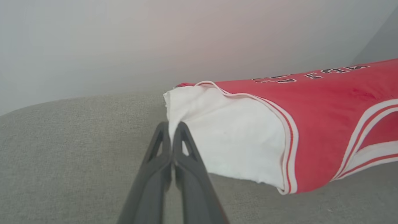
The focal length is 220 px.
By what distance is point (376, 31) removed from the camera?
1.682 feet

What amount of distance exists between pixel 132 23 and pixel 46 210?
13.96 inches

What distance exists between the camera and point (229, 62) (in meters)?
0.541

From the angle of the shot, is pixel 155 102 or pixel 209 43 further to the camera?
pixel 209 43

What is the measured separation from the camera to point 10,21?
0.362 metres

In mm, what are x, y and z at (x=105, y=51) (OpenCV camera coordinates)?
(-217, -139, 469)

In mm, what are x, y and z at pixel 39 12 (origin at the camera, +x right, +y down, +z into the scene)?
(-312, -194, 370)

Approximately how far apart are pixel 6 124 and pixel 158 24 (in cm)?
31.8

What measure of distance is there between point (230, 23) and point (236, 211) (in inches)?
14.30

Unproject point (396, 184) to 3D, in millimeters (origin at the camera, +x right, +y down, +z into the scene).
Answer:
(230, 84, 272)

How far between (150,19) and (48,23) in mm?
208

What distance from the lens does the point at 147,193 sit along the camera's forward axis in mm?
65

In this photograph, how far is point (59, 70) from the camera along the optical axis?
0.469 metres

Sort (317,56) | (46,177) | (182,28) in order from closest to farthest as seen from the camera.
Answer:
(46,177) < (182,28) < (317,56)

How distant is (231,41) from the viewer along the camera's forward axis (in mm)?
489

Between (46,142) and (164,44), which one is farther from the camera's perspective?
(164,44)

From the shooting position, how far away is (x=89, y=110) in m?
0.305

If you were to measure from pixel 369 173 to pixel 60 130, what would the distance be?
15.54 inches

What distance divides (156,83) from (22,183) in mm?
387

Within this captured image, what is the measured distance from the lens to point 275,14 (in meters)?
0.448

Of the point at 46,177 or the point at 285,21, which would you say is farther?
the point at 285,21

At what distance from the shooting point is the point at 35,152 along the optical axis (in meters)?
0.257

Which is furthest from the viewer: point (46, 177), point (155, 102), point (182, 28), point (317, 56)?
point (317, 56)
